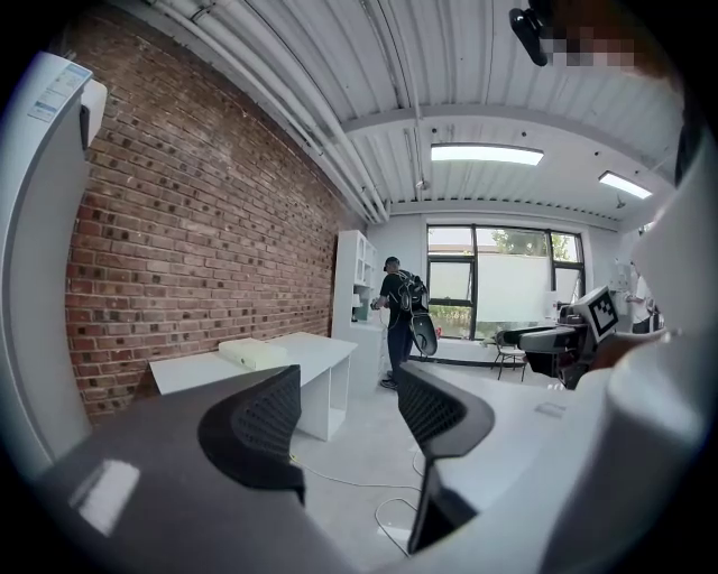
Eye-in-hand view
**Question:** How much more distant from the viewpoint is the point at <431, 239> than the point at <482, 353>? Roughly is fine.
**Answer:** 0.8 meters

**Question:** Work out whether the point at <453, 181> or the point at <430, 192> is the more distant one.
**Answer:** the point at <430, 192>

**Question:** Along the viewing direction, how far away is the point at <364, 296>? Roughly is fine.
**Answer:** 2.5 meters

